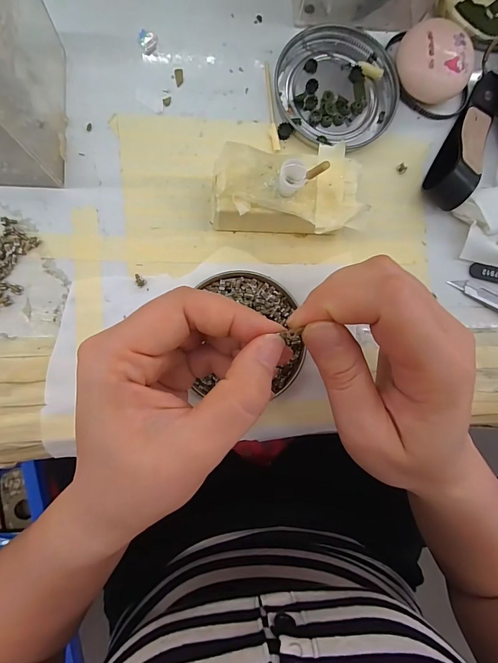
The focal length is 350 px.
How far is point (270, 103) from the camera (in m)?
0.22
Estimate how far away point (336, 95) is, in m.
0.22
